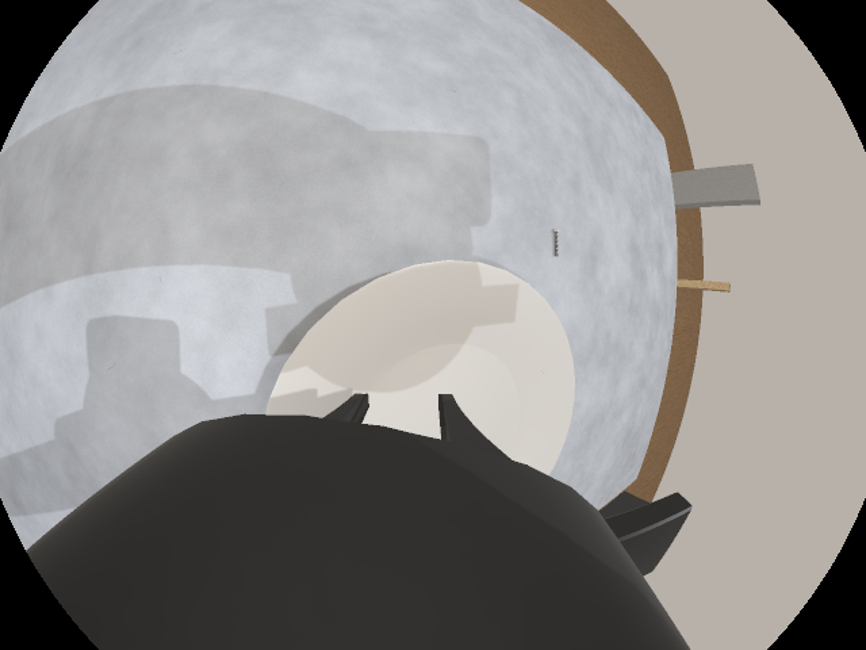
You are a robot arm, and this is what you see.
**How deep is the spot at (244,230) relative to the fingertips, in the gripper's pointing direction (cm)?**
2.4 centimetres

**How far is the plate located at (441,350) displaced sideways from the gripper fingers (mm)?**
Right 19 millimetres

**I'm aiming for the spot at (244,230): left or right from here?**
Left

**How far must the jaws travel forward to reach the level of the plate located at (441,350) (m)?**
0.069 metres

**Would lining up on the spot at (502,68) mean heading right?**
Yes

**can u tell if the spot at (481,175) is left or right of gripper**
Right

